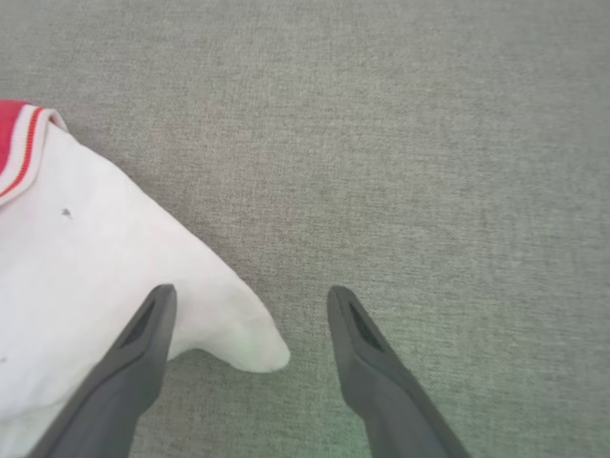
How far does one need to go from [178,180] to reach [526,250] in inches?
5.34

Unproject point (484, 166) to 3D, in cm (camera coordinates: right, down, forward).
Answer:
(7.1, -2.5, 16.6)

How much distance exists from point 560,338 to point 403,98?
4.31 inches

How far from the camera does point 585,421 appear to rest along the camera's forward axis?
0.13 m

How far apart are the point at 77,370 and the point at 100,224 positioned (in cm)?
4.4

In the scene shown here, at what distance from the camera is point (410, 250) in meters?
0.15

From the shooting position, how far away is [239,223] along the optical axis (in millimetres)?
149

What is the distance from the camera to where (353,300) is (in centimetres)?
10.5

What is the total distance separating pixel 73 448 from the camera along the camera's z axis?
5.7 centimetres

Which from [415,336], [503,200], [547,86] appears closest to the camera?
[415,336]

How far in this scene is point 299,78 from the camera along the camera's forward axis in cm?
18.0

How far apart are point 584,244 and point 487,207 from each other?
36mm

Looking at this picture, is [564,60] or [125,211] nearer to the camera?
[125,211]

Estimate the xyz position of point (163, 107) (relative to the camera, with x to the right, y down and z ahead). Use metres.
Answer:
(-0.065, -0.056, 0.170)

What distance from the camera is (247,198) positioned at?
0.15m

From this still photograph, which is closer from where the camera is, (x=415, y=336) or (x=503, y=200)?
(x=415, y=336)

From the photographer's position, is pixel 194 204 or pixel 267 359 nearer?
pixel 267 359

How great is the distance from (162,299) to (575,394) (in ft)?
0.44

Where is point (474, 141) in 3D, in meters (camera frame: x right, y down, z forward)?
(0.069, -0.036, 0.171)

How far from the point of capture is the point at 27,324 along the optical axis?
9.7 centimetres

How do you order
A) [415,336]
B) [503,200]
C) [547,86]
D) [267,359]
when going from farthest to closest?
1. [547,86]
2. [503,200]
3. [415,336]
4. [267,359]

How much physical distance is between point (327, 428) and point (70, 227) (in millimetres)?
104

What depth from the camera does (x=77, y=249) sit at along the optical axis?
109 millimetres
